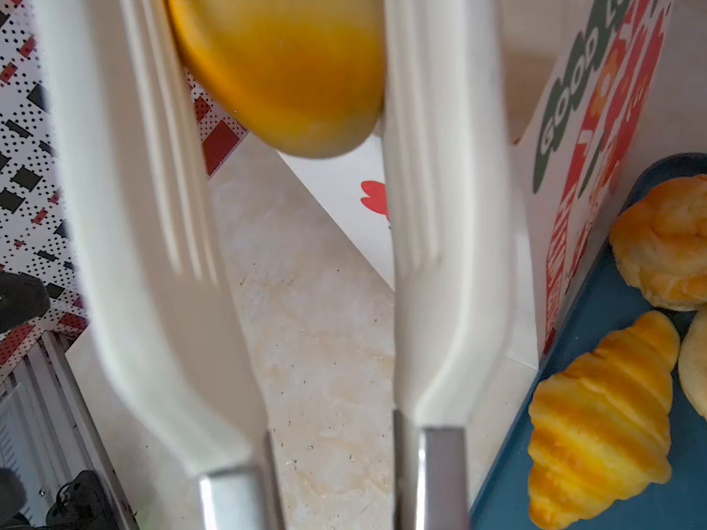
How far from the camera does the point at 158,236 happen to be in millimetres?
50

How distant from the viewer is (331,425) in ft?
1.226

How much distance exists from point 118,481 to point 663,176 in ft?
1.909

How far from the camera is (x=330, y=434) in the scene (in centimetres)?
37.2

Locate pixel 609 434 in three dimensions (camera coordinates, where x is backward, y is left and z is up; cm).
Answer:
(-24.7, -15.1, -9.4)

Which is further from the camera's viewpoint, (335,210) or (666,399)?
(666,399)

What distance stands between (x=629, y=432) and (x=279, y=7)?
280 mm

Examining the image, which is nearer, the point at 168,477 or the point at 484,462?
the point at 484,462

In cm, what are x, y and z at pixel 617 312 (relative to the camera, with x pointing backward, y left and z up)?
(-31.5, -19.4, -3.4)

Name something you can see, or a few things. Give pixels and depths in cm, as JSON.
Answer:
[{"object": "round bun", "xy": [695, 239], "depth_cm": 27.1}]

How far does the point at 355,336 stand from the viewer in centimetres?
39.7

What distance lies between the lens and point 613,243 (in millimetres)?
310

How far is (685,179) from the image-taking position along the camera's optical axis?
290 millimetres

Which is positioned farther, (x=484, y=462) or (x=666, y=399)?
(x=484, y=462)

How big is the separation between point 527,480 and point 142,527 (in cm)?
37.2

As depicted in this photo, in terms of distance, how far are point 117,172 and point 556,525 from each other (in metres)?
0.311

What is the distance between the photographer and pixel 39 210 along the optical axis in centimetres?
50.6

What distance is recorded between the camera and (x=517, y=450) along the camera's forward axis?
1.006 ft
